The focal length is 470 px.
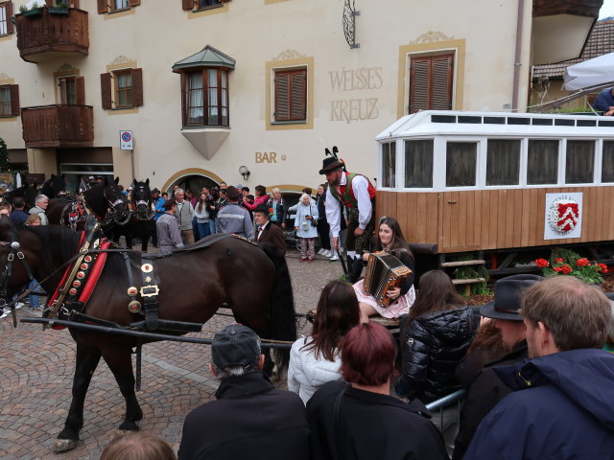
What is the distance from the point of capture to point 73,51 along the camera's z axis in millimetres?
16703

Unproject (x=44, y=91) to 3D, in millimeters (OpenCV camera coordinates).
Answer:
(-10325, -5455, 18391)

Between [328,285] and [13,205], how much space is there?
7657 millimetres

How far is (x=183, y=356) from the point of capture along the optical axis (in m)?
5.86

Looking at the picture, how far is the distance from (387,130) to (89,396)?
465 centimetres

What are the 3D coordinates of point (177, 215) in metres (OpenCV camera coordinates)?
(-3.11, -0.36, 11.25)

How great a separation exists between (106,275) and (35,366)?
248cm

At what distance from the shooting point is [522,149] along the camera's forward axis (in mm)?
5977

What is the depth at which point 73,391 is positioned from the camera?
397 centimetres

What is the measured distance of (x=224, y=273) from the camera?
4.61m

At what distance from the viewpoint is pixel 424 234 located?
18.6 feet

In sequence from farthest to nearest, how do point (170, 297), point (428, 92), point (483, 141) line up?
point (428, 92) > point (483, 141) > point (170, 297)

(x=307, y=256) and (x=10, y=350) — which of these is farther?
(x=307, y=256)

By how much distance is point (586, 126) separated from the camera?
6430 millimetres

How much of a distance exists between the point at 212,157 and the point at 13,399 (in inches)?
432

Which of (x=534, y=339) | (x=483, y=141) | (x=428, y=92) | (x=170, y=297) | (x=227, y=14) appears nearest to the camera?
(x=534, y=339)

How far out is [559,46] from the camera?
1236 cm

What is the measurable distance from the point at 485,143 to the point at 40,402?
18.8 ft

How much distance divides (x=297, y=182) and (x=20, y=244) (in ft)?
33.0

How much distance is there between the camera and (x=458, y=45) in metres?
11.3

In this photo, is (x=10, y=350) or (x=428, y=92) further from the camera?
(x=428, y=92)

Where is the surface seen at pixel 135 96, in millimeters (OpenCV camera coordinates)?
(-5874, -4591, 16031)

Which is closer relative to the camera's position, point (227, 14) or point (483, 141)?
point (483, 141)
